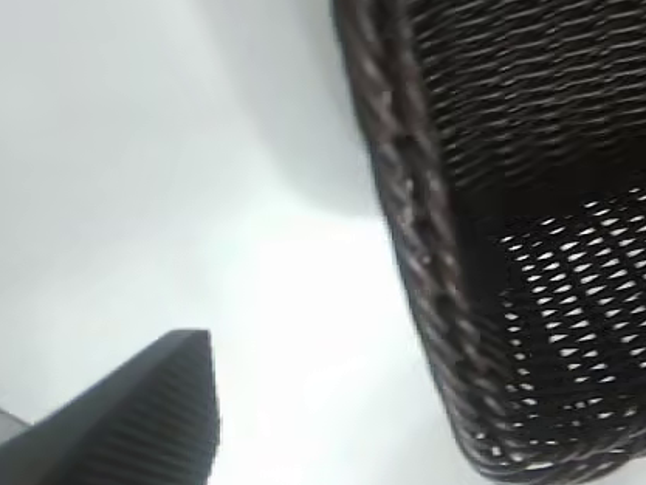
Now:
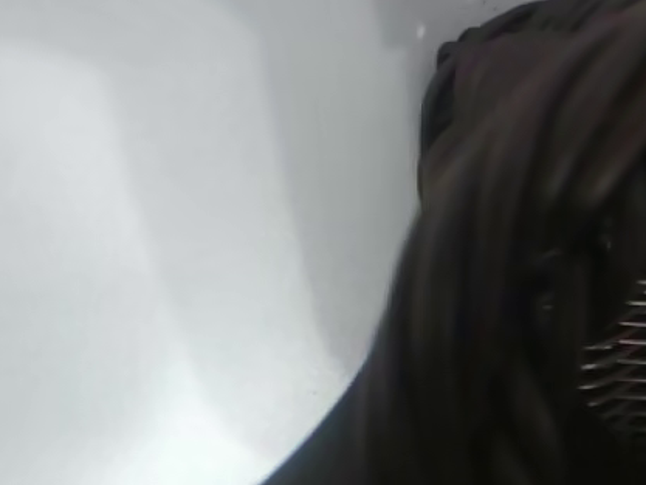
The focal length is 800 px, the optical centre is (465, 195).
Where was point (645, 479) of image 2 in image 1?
on the gripper
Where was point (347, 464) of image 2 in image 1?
on the gripper
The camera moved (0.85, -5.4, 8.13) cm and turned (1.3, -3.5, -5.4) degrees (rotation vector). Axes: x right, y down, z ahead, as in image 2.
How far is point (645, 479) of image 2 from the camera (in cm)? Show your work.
In image 1: it moves with the camera, so can't triangulate
Depth by eye ~ 7.9 cm
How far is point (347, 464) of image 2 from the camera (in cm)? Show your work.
In image 1: it moves with the camera, so can't triangulate
Depth by eye ~ 8.0 cm
